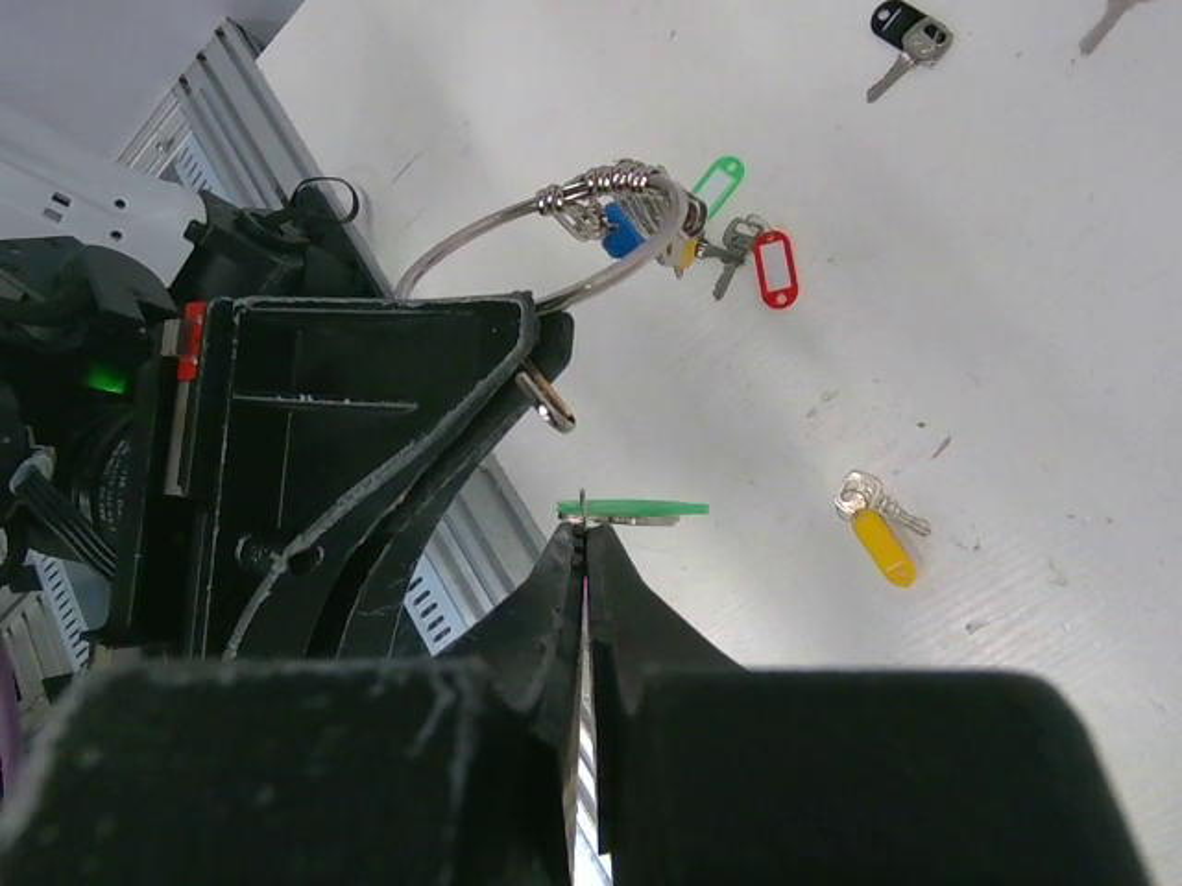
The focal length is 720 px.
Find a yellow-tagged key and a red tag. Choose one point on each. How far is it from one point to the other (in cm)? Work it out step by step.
Yellow-tagged key: pixel (872, 526), depth ≈ 40.0 cm
Red tag: pixel (772, 250), depth ≈ 43.9 cm
Offset across the image ≈ 17.2 cm
Depth offset = 43.9 - 40.0 = 3.9 cm
Total distance = √(offset across the image² + depth offset²) = √(17.2² + 3.9²) = 17.6 cm
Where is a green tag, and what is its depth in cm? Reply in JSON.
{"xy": [724, 176], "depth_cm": 45.6}
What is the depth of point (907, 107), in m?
0.41
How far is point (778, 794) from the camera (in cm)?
3.1
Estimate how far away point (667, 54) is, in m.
0.48
